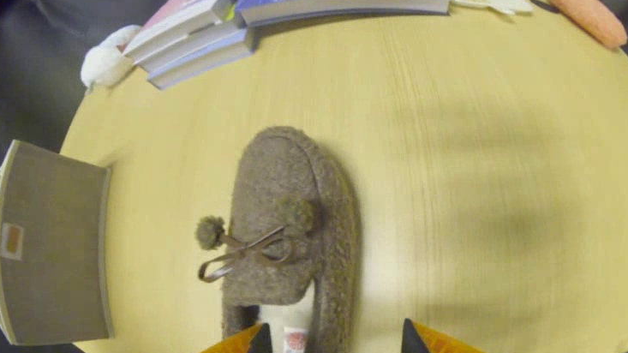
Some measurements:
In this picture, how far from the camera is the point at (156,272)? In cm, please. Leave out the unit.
26.6
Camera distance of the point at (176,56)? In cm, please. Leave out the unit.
33.2
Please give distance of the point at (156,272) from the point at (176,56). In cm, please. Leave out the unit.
32.4
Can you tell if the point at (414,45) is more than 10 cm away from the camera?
Yes.
